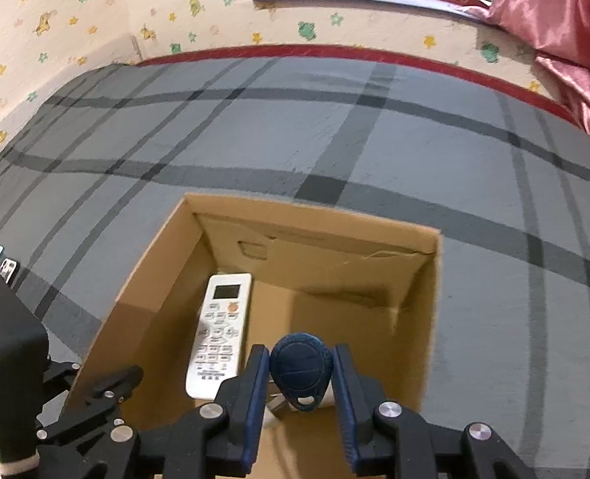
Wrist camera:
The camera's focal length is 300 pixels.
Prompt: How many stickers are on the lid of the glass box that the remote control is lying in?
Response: The box is not glass; it is an open cardboard box.

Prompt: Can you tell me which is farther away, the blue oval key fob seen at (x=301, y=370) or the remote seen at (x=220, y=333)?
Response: The remote.

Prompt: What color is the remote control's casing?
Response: The remote control's casing is white.

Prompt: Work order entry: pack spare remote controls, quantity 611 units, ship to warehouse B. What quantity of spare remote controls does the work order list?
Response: The work order lists 611 units.

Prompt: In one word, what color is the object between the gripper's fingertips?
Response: Blue

